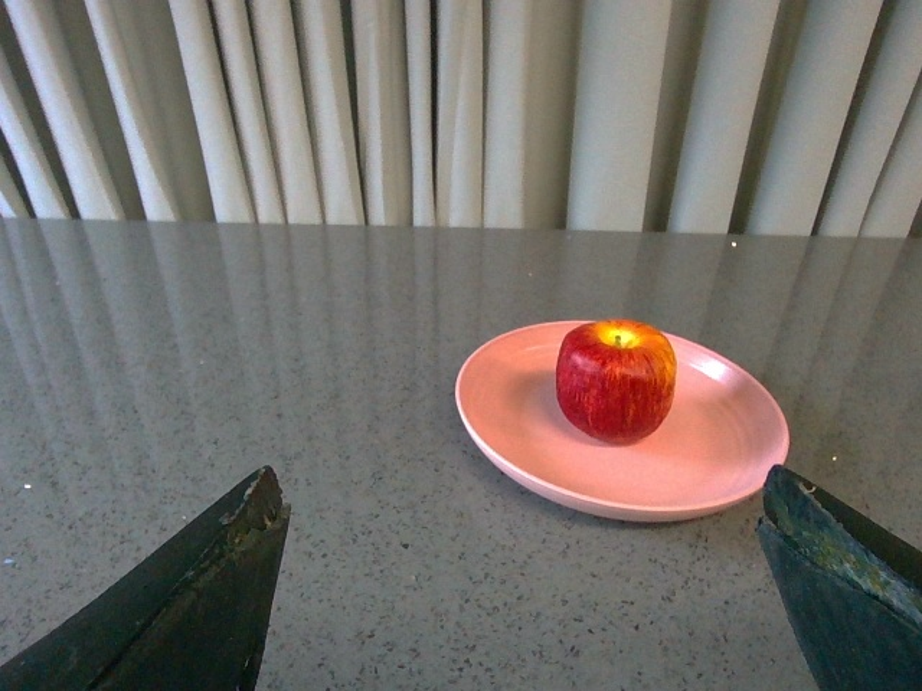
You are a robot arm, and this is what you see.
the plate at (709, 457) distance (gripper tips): 274 mm
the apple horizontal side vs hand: right
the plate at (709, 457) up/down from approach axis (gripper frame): down: 151 mm
